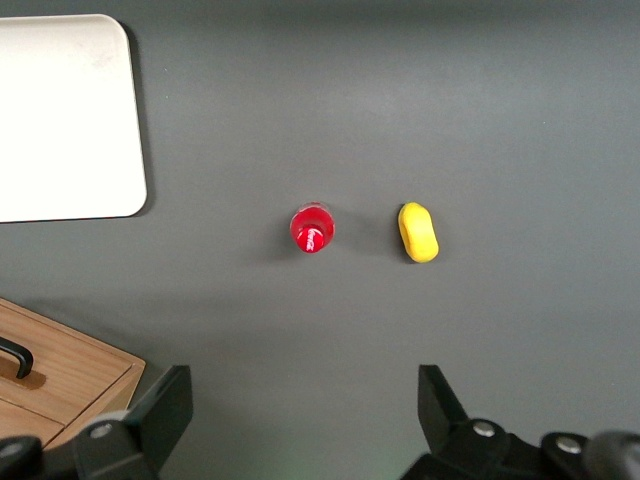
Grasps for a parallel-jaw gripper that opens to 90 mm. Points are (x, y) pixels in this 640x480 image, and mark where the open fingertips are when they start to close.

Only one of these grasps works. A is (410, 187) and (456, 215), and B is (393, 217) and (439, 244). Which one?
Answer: B

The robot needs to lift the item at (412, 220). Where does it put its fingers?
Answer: [[394, 236], [434, 226]]

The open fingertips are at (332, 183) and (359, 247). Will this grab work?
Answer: No

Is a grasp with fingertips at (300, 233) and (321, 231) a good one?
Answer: No

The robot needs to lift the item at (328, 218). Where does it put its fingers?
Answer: [[299, 199], [330, 261]]

